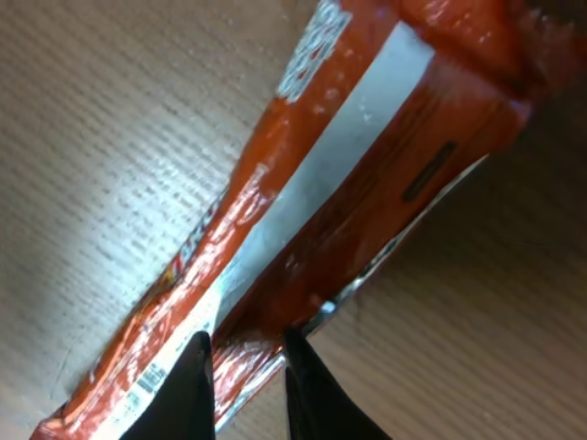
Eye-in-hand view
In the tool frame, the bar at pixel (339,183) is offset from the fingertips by 0.024 meters to the right, 0.040 meters up and 0.014 meters forward.
